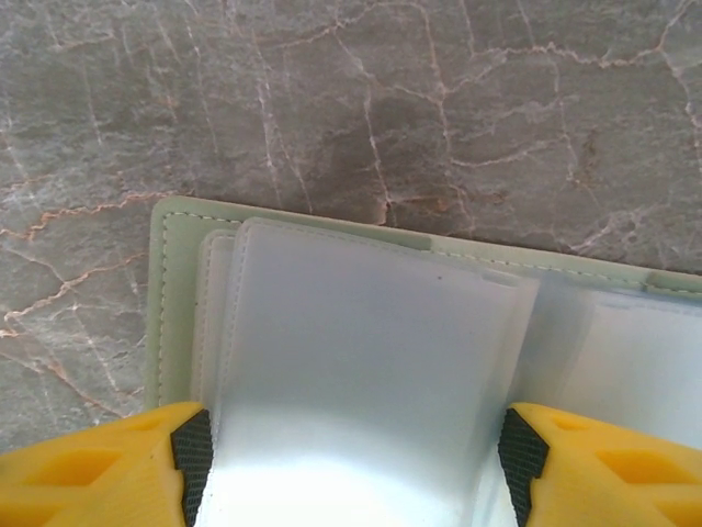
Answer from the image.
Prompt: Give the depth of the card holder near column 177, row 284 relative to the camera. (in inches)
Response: 3.8

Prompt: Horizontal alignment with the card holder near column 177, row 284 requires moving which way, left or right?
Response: left

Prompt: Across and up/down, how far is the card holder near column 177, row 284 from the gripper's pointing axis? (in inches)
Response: 1.6 left, then 1.0 up

